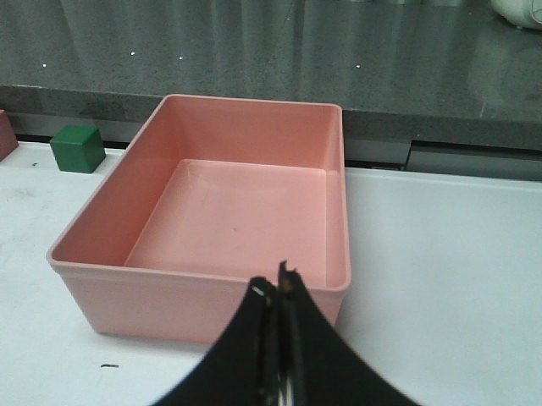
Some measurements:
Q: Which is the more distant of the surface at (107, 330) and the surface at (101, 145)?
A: surface at (101, 145)
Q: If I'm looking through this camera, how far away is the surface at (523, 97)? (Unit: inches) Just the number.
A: 23.9
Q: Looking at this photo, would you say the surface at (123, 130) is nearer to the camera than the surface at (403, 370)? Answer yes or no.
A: No
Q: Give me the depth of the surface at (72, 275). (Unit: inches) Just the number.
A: 13.2
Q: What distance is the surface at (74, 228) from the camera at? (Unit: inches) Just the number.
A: 14.4
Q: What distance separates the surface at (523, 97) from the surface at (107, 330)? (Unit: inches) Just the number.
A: 24.4
